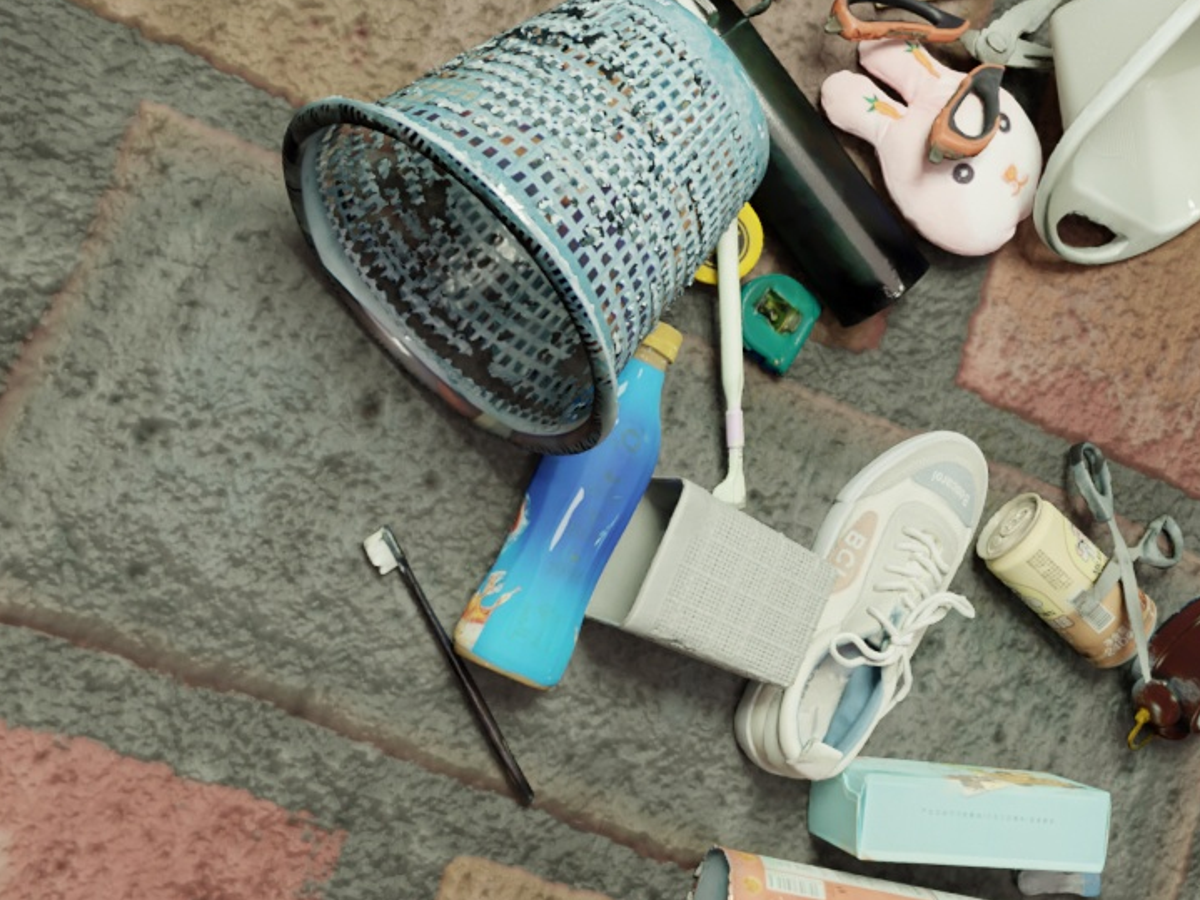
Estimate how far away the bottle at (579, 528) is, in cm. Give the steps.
Edge pixels: (672, 327), (498, 675)
Real size across the line of sight ~ 22.4 cm
Apparent size = sqrt((672 - 498)**2 + (675 - 327)**2) = 389 px
Focal length ~ 1530 px
Depth = focal length * real size / apparent size = 1530 * 22.4 / 389 = 88.1 cm
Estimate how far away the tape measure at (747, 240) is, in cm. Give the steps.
Edge pixels: (752, 205), (694, 283)
Real size across the line of sight ~ 6.0 cm
Apparent size = sqrt((752 - 694)**2 + (283 - 205)**2) = 97 px
Depth = focal length * real size / apparent size = 1530 * 6.0 / 97 = 94.6 cm
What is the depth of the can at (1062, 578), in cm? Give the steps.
Edge pixels: (988, 518), (1133, 654)
Real size across the line of sight ~ 12.9 cm
Apparent size = sqrt((1133 - 988)**2 + (654 - 518)**2) = 199 px
Depth = focal length * real size / apparent size = 1530 * 12.9 / 199 = 99.2 cm
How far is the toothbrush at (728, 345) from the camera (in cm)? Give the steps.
Edge pixels: (729, 225), (729, 503)
Real size across the line of sight ~ 16.8 cm
Apparent size = 503 - 225 = 278 px
Depth = focal length * real size / apparent size = 1530 * 16.8 / 278 = 92.5 cm
